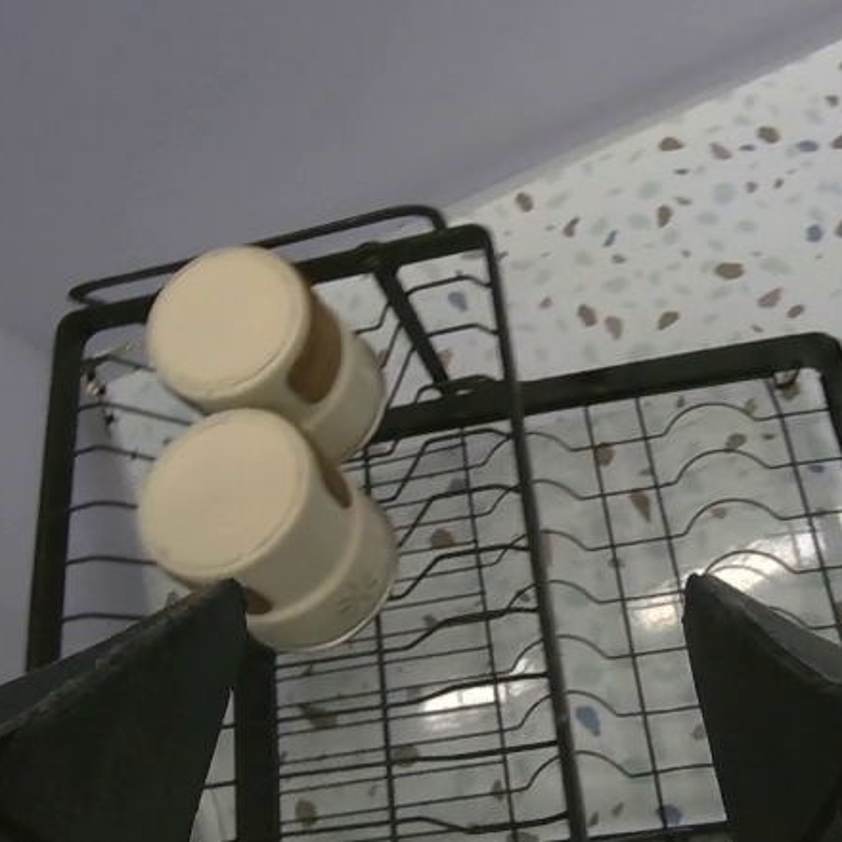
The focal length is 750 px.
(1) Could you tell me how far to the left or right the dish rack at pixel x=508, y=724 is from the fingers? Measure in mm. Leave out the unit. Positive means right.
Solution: 10
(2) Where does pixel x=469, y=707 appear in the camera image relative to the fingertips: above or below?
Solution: below
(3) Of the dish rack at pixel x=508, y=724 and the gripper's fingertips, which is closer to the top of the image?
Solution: the gripper's fingertips
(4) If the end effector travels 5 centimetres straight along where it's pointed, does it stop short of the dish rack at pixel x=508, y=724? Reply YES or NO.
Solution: YES
